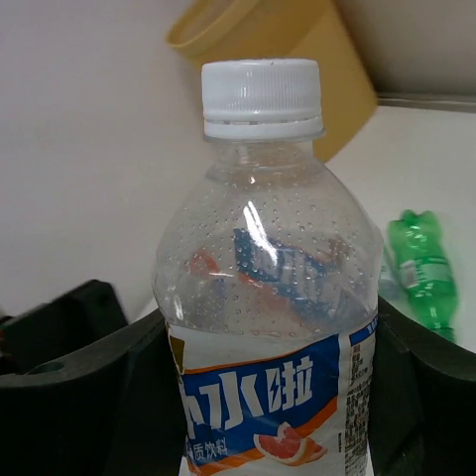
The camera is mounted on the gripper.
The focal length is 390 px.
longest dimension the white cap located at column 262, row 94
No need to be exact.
It's about 0.03 m long.
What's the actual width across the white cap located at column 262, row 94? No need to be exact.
Around 0.02 m across.
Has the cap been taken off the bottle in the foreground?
No, the cap is still on the bottle.
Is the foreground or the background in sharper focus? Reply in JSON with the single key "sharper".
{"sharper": "foreground"}
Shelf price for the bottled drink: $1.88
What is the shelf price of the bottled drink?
The shelf price of the bottled drink is $1.88.
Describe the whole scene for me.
A clear plastic bottle with a white cap and a printed label stands upright in the foreground, with black gripper parts on both sides of it. Behind it, on a pale surface, are a green plastic bottle and a yellowish-tan container, both blurry.
